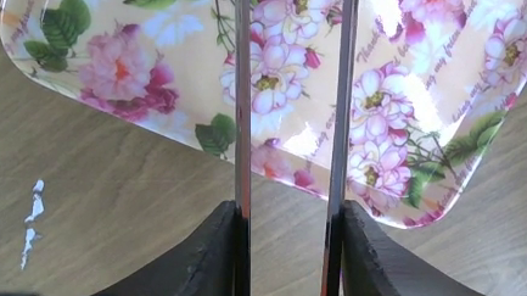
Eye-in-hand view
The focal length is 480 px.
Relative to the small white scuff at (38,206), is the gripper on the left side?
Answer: nope
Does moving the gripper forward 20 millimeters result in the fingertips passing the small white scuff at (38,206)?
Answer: nope
